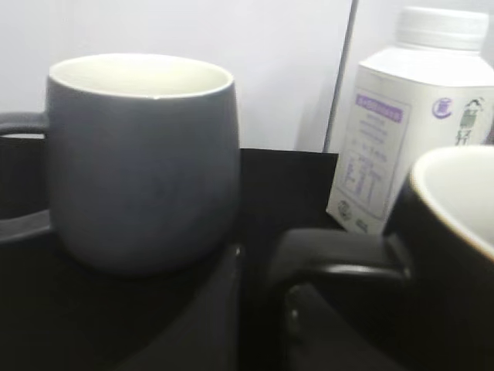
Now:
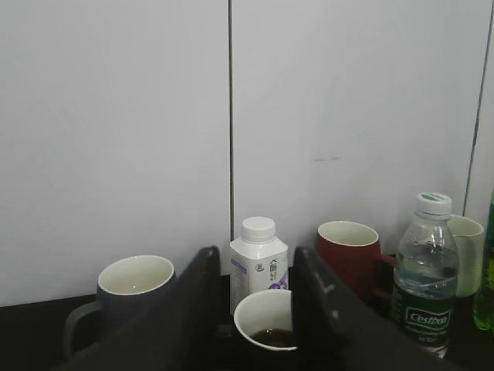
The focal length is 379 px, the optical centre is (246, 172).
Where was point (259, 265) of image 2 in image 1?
[444, 103]
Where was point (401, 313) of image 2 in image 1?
out of view
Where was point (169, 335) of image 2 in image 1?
on the gripper
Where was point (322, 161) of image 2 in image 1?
out of view
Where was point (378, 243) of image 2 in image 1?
out of view
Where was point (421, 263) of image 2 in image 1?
out of view
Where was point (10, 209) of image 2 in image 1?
out of view
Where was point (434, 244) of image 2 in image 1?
out of view
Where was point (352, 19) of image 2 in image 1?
out of view
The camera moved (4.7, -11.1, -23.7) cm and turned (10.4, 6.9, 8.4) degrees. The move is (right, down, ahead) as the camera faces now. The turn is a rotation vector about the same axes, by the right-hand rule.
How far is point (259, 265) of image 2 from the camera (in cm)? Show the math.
Same point in image 1: (444, 103)
Lens distortion: small
Without the rotation = (444, 103) rotated by (-10.4, -6.9, -8.4) degrees = (379, 151)
Disparity in x = 379 - 259 = 120 px
Pixels from centre = 379 - 246 = 133 px
Depth = (focal length * move right - pixels from centre * move ahead) / disparity = (379 * 4.7 - 133 * (-23.7)) / 120 = (1781.3 - (-3152.1)) / 120 = 4933.4 / 120 = 41.1 cm
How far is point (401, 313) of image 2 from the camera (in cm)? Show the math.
Same point in image 1: out of view, so can't triangulate
Estimated depth: about 39.0 cm
